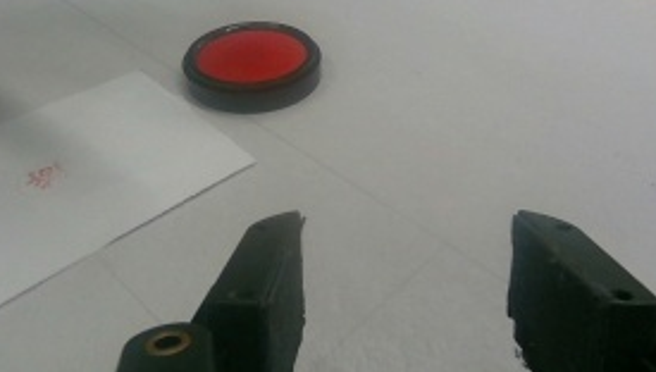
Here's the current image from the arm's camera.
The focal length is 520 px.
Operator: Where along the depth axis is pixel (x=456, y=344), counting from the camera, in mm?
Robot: 158 millimeters
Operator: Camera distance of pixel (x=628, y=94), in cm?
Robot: 25.7 centimeters
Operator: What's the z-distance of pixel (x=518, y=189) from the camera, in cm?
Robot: 20.8 centimeters
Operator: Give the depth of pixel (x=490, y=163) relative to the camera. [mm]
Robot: 221 millimeters
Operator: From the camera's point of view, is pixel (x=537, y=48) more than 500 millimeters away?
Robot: no
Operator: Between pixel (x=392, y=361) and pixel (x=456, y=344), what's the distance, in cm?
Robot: 2.1 centimeters
